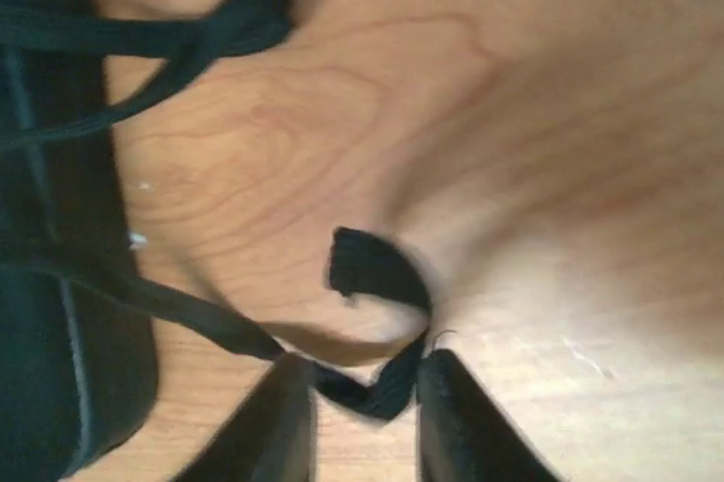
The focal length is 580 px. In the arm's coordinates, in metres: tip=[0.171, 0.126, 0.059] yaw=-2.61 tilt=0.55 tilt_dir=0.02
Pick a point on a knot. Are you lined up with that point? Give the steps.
Knot: at (249, 22)
Spot straight below the gripper: (465, 282)
Error right in the picture ≈ -0.049 m
Error up in the picture ≈ 0.061 m
Picture right, in the arm's axes = (cos(yaw), sin(yaw)) = (cos(-2.61), sin(-2.61)) = (-0.862, -0.507)
Picture up, in the arm's axes = (-sin(yaw), cos(yaw)) = (0.507, -0.862)
Move = error right * picture right + error up * picture up = -0.049 * (-0.862, -0.507) + 0.061 * (0.507, -0.862) = (0.073, -0.028) m
Target = tip + move = (0.171, 0.126) + (0.073, -0.028) = (0.244, 0.098) m
Length of the move = sqrt(0.073^2 + (-0.028)^2) = 0.078 m
Lined up (within 0.02 m)? 0.078 >= 0.02, so no
